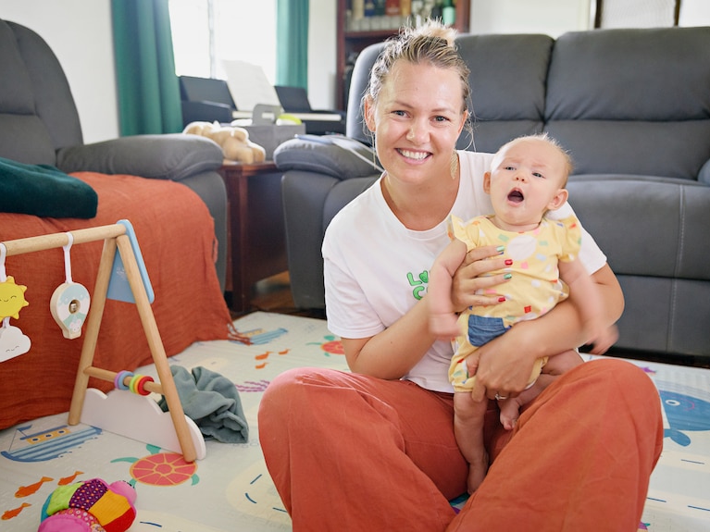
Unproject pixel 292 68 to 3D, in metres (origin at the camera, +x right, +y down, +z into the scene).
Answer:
(-0.41, -1.33, 4.39)

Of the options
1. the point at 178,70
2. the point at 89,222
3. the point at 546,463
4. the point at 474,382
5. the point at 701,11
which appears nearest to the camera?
the point at 546,463

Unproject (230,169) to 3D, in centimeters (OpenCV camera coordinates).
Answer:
(-46, -35, 241)

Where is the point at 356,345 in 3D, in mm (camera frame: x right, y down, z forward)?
(3, 135, 1112)

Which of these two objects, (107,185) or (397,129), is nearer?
(397,129)

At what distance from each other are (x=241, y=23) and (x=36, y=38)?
78.6 inches

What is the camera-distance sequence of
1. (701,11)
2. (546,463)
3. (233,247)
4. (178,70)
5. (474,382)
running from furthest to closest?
(701,11), (178,70), (233,247), (474,382), (546,463)

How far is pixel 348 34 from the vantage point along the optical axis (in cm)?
495

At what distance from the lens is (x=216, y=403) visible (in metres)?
1.45

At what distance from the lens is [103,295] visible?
1430 mm

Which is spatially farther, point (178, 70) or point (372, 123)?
point (178, 70)

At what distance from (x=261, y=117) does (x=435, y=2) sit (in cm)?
237

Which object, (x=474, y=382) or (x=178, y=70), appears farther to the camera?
(x=178, y=70)

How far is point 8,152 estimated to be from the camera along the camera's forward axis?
1.99 meters

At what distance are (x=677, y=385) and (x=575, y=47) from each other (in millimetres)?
1453

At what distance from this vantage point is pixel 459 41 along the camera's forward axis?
2719 millimetres

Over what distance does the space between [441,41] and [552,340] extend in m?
0.50

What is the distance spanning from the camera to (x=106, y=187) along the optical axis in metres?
1.83

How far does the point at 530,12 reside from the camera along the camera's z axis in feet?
15.6

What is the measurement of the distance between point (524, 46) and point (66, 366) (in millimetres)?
2061

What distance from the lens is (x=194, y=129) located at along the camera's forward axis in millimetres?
2659

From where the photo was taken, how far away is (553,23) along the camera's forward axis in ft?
15.4

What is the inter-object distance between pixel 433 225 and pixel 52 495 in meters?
0.79
